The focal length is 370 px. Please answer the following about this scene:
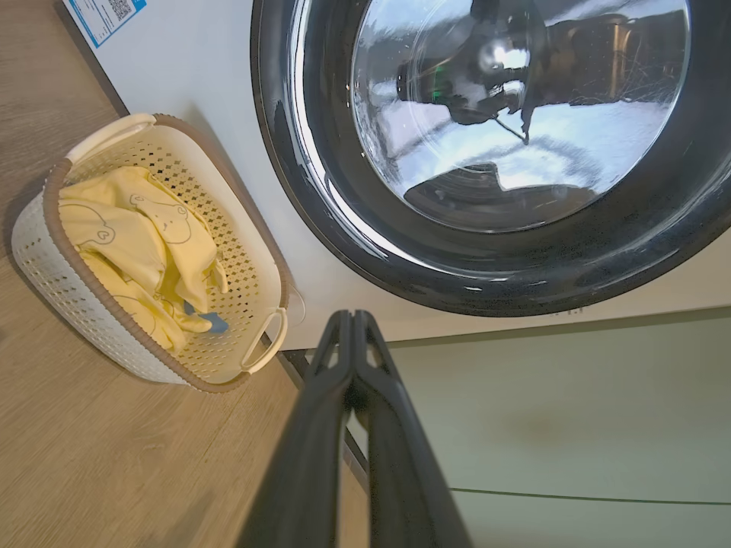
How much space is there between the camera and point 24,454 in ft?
1.14

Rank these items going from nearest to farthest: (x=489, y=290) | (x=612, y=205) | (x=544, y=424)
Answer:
1. (x=612, y=205)
2. (x=489, y=290)
3. (x=544, y=424)

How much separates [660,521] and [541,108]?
72.1cm

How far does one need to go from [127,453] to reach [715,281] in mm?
683

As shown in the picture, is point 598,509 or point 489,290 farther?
point 598,509

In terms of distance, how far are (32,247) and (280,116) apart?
269 mm

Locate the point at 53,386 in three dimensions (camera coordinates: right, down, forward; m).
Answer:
(-0.334, 0.121, 0.380)

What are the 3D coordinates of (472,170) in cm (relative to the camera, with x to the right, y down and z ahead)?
(11.7, -11.3, 41.0)

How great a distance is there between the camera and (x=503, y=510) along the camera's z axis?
0.75 meters

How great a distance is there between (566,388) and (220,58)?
61.2 centimetres

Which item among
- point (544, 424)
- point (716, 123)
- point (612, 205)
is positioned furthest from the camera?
point (544, 424)

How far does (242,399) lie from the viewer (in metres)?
0.62

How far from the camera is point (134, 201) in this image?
392 mm

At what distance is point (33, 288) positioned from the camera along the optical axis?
1.237ft

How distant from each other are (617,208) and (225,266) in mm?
488

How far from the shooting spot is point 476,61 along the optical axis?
361 mm

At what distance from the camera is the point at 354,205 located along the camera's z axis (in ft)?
1.48

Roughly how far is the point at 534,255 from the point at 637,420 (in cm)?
31.3

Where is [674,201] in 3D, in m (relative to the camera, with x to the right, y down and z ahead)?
(0.281, -0.066, 0.338)

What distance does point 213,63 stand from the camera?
1.366ft

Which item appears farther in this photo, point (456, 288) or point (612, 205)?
point (456, 288)

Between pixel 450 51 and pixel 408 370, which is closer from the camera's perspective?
pixel 450 51

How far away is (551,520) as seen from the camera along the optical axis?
727 mm
